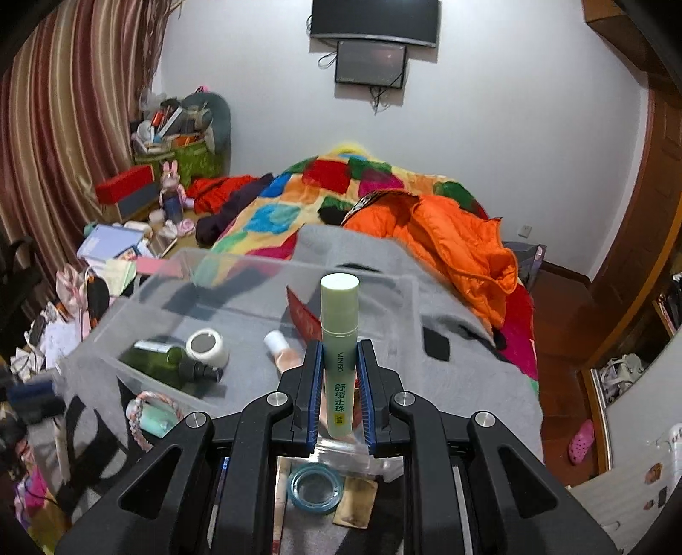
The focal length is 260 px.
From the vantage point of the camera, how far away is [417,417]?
69 millimetres

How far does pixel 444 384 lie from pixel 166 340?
29.9 centimetres

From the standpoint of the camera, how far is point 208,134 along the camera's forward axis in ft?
4.79

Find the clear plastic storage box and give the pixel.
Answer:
[128,325]

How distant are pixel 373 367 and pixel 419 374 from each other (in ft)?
0.24

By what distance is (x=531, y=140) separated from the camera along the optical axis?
112.9cm

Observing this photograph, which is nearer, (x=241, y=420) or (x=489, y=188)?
(x=241, y=420)

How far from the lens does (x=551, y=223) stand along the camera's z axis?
1.41m

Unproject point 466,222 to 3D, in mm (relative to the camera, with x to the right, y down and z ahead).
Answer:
(269, -125, 485)

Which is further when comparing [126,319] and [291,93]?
[291,93]

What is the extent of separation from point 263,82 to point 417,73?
0.99 m

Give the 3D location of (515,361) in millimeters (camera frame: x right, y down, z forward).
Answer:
(389, 169, 455)

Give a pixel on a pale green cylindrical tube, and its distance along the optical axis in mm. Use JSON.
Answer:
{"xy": [339, 354], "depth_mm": 113}

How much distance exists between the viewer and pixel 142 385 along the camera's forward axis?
0.14 meters

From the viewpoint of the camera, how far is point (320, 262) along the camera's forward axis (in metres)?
0.38

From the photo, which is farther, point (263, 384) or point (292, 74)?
point (292, 74)

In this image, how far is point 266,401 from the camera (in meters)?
0.08

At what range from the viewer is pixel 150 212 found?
1022mm

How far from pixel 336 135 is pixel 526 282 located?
1.52m
